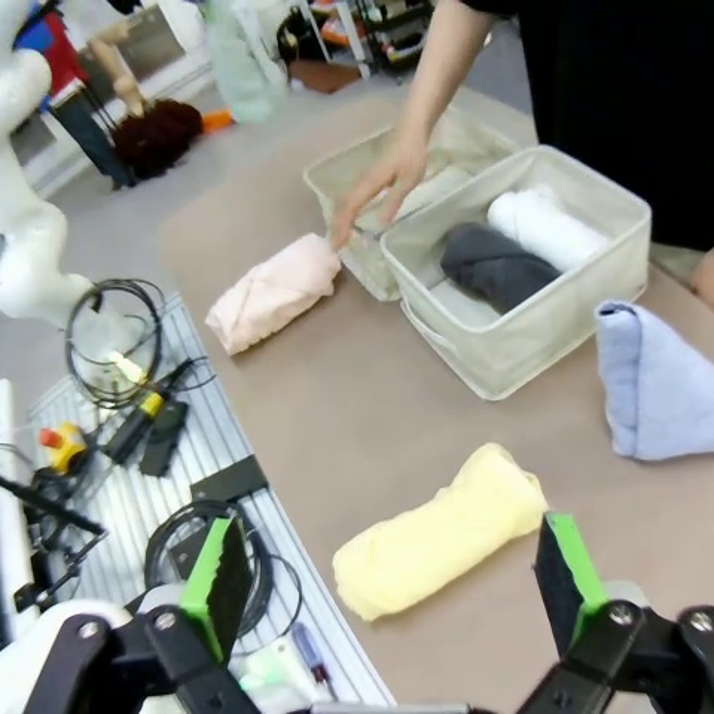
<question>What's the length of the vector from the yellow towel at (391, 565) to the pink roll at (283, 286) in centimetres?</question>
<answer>44 centimeters</answer>
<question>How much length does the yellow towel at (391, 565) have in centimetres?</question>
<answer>22 centimeters</answer>
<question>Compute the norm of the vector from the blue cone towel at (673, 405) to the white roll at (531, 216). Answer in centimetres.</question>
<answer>33 centimeters</answer>
